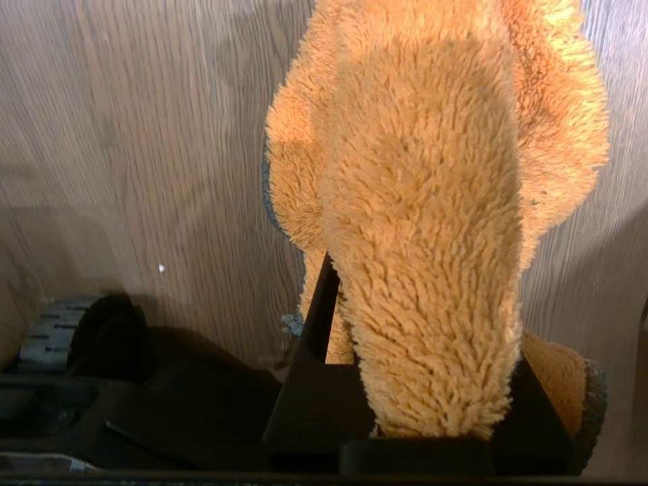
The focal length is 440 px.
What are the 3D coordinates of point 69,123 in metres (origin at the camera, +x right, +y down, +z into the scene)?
(-0.263, -0.124, 0.463)

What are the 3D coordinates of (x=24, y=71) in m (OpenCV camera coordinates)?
(-0.296, -0.170, 0.445)

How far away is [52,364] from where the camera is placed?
17.02 inches

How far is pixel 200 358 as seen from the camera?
577 mm

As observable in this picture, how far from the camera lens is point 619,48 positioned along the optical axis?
0.381 m

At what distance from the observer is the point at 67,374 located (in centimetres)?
42.5

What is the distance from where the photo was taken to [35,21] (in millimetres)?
424

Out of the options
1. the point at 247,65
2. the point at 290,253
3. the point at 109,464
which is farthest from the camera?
the point at 290,253

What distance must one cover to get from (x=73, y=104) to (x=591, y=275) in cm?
59.2

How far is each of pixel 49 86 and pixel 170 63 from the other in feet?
0.422

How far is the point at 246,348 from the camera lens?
0.565 meters

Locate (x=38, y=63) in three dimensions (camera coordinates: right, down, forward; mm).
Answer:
(-280, -177, 440)

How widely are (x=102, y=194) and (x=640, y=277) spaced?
0.618 m

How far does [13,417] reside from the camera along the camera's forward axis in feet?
1.151

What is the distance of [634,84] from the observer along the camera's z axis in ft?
1.286

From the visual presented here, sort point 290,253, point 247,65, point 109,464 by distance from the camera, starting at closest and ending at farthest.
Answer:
1. point 109,464
2. point 247,65
3. point 290,253

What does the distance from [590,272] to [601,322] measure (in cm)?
7.6

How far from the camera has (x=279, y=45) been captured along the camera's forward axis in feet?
1.351

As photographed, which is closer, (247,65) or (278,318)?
(247,65)

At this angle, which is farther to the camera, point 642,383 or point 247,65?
point 642,383

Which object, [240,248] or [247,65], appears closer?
[247,65]

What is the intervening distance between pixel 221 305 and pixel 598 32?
0.493 meters

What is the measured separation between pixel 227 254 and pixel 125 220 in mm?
118
